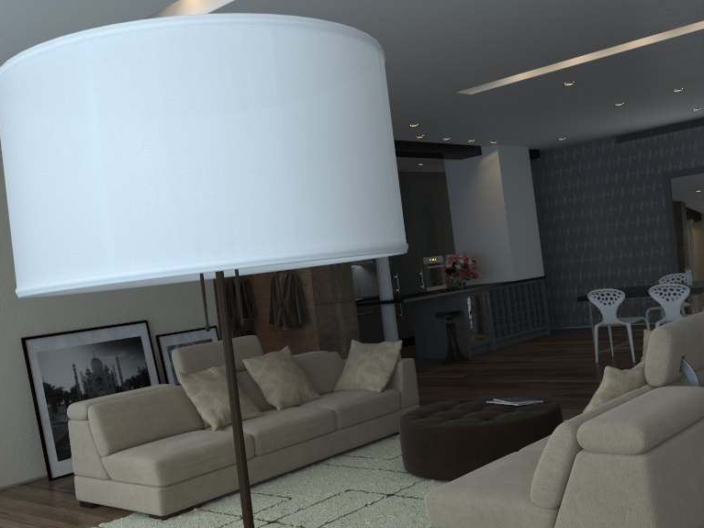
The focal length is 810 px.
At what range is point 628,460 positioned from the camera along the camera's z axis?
2859 mm

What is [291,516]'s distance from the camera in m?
4.58

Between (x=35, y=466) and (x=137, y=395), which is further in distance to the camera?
(x=35, y=466)

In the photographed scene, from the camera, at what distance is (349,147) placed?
1270mm

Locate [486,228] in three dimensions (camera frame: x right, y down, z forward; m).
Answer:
(2.06, -0.55, 12.46)

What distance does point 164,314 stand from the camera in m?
7.54

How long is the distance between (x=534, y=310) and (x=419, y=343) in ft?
6.94

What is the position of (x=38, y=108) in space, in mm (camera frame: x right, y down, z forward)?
(-471, -233, 1213)

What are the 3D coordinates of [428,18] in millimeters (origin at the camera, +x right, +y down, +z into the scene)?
(520, -1673, 5550)

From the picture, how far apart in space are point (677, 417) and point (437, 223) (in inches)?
465

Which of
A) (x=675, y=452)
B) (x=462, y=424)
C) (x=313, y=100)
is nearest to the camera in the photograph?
(x=313, y=100)

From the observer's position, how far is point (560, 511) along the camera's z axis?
305cm

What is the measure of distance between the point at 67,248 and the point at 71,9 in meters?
3.83

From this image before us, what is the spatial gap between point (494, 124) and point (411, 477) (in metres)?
6.24

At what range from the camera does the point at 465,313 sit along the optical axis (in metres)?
11.3

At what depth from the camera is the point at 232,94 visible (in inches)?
46.0

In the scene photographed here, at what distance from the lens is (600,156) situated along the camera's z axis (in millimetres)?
13087

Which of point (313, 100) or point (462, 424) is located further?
point (462, 424)

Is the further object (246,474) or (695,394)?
(695,394)

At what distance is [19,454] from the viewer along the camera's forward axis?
6404mm

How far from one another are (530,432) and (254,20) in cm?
409

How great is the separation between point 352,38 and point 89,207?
49 cm

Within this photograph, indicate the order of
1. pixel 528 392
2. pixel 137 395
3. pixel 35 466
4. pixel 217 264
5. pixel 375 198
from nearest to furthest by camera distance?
pixel 217 264, pixel 375 198, pixel 137 395, pixel 35 466, pixel 528 392
